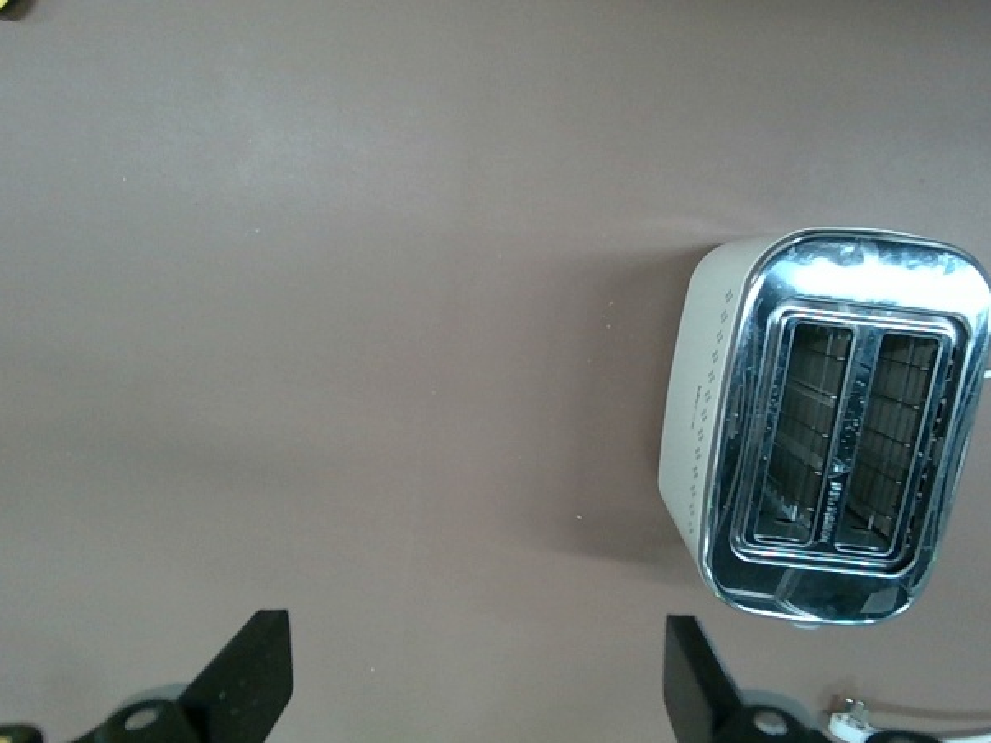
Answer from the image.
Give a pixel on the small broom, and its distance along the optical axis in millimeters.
not in the image

